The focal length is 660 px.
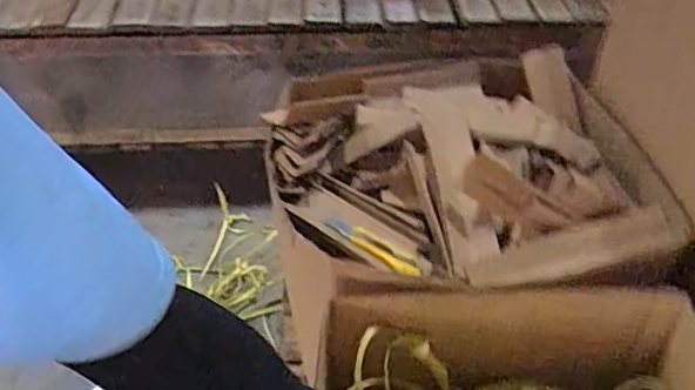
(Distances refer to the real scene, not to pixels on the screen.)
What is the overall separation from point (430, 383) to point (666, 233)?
17.62 inches

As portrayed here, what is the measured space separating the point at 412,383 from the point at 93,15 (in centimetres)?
148.4

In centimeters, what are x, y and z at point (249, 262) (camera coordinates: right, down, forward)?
(-29.5, 20.3, 197.1)

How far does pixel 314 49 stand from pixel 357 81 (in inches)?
18.06

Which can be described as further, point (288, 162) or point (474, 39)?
point (474, 39)

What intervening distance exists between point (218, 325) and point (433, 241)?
0.681 metres

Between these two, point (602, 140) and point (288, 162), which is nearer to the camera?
point (288, 162)

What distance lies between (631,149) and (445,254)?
55.1cm

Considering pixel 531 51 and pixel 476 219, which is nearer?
pixel 476 219

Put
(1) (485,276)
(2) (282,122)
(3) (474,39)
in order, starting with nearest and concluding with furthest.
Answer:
(1) (485,276)
(2) (282,122)
(3) (474,39)

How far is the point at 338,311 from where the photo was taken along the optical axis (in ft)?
3.356

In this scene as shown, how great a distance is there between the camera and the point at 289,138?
1.249 m

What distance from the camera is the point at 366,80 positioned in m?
1.362

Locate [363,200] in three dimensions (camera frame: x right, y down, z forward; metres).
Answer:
(0.029, 0.010, 1.193)

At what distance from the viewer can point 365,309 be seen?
100.0cm

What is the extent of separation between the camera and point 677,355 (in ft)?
3.223

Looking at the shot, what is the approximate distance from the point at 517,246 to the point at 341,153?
1.463 feet

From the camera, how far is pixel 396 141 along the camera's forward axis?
126.9 centimetres

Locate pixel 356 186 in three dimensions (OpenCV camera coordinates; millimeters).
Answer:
(17, -17, 1232)

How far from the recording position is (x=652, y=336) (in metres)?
0.988

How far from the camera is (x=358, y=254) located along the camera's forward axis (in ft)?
3.469

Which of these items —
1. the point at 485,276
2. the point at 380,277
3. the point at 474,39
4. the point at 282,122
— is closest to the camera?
the point at 380,277

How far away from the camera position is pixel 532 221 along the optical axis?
113.3cm
